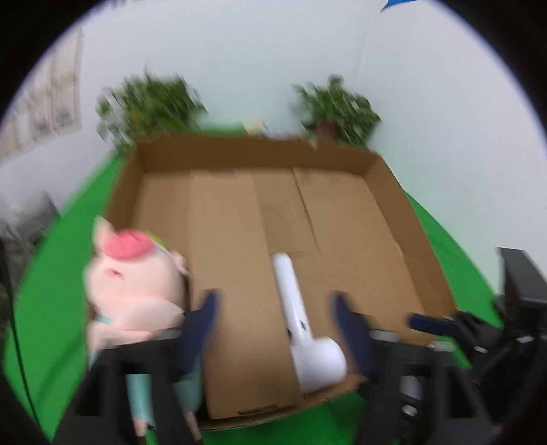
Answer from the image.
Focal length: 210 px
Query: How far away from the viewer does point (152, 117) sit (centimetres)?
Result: 60 centimetres
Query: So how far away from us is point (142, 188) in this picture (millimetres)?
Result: 284 millimetres
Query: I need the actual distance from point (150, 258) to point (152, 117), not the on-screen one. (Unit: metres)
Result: 0.74 metres
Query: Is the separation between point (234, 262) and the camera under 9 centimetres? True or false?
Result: false
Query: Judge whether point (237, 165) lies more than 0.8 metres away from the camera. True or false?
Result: false
